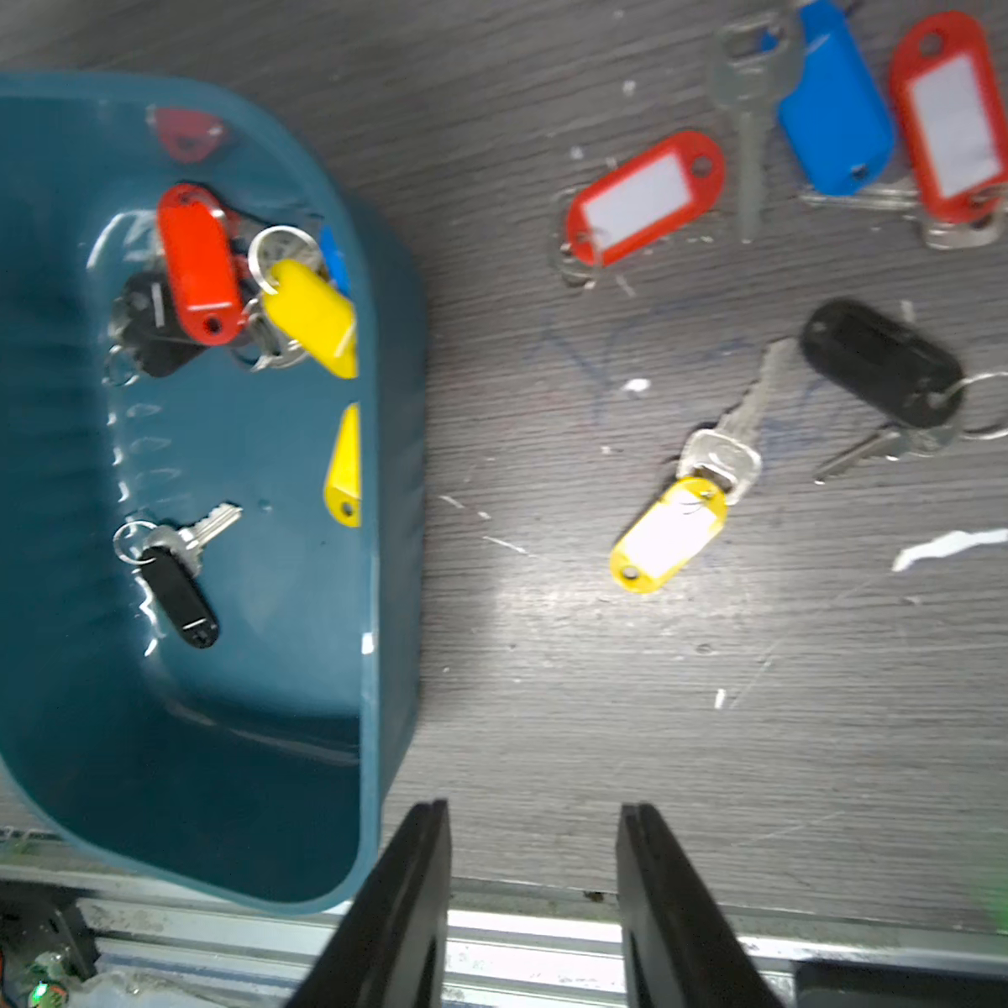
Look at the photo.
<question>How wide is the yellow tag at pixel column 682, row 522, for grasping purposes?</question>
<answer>Maybe 22 millimetres.</answer>
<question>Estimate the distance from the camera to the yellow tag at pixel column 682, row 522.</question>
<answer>Roughly 195 millimetres.</answer>
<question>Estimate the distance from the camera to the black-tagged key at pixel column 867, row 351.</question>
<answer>Roughly 167 millimetres.</answer>
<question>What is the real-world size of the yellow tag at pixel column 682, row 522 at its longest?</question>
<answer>Around 49 millimetres long.</answer>
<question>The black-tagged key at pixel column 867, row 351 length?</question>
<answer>Estimated 50 millimetres.</answer>
